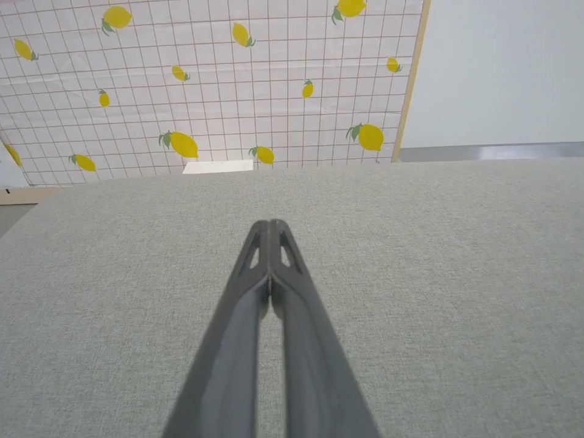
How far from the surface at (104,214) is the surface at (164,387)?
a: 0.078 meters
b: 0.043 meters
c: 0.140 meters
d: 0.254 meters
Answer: d
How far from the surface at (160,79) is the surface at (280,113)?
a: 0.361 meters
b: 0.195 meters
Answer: a
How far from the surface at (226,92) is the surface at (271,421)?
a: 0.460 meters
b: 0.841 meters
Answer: b
